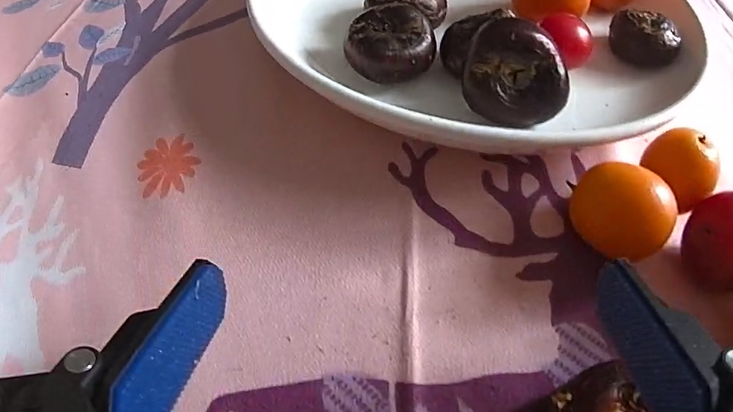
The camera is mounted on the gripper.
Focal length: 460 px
need distance the small red fruit seen at [728, 240] to the dark brown round fruit seen at [389, 45]
Report lengths in inches. Reply in plain English.
Answer:
roughly 6.2 inches
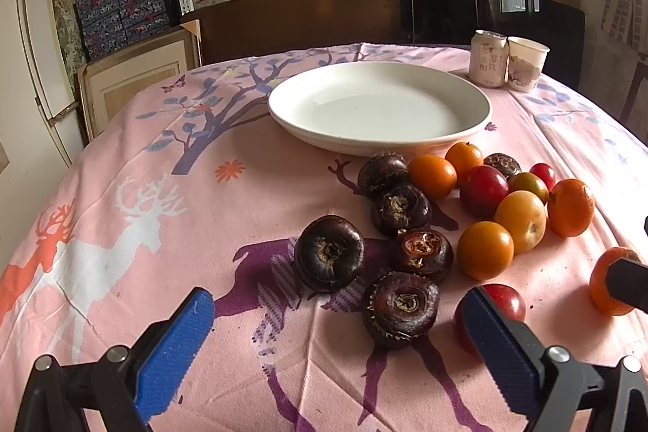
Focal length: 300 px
need distance the small red fruit seen at [485, 187] to the dark brown round fruit seen at [329, 250]
Report lengths in inches. Reply in plain English.
Answer:
roughly 4.8 inches
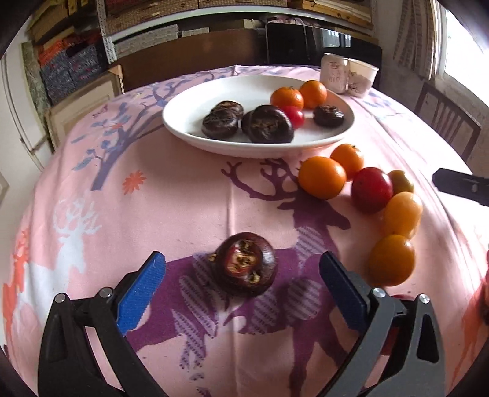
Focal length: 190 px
need distance the dark brown round fruit seen at [245, 261] to the white plate seen at [184, 113]
Report lengths in inches. Reply in plain English.
Answer:
roughly 8.7 inches
